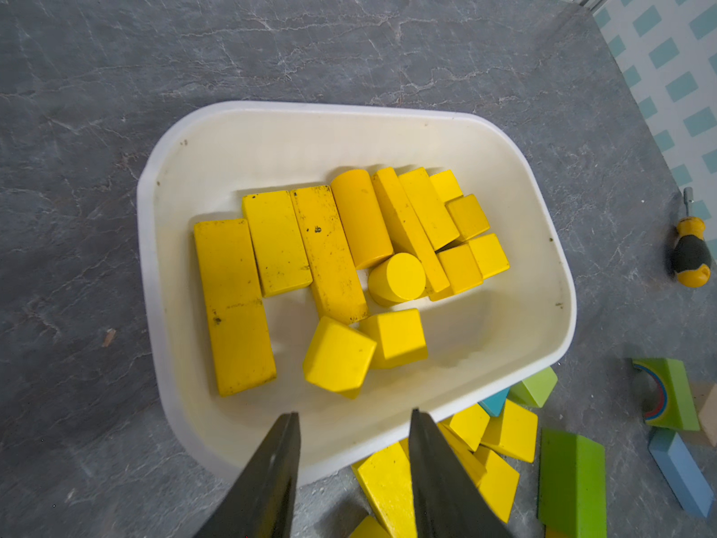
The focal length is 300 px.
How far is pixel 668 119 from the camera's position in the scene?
495 millimetres

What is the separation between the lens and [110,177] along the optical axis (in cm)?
17.3

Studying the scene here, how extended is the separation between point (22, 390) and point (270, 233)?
13.5 cm

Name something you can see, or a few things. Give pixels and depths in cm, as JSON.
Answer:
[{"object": "tub", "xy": [337, 121], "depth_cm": 17.0}, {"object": "worktop", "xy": [34, 140], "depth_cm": 16.2}]

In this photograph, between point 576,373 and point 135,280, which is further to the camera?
point 576,373

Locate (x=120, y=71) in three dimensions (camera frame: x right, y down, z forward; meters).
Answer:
(-0.156, -0.121, 0.189)

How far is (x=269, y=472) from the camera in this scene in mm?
70

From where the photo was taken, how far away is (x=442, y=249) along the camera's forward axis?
0.227 meters

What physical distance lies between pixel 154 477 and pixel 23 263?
121mm

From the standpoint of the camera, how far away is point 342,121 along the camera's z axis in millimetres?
171

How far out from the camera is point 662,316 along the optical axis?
1.172ft

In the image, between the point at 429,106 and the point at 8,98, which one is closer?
the point at 8,98

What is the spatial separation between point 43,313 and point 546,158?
1.470 ft

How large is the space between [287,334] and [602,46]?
0.672 m

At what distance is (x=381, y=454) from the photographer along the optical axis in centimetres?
17.9

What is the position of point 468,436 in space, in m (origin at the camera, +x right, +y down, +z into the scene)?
(0.069, 0.099, 0.194)

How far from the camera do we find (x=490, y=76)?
348 mm

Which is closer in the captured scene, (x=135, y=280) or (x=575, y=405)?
(x=135, y=280)
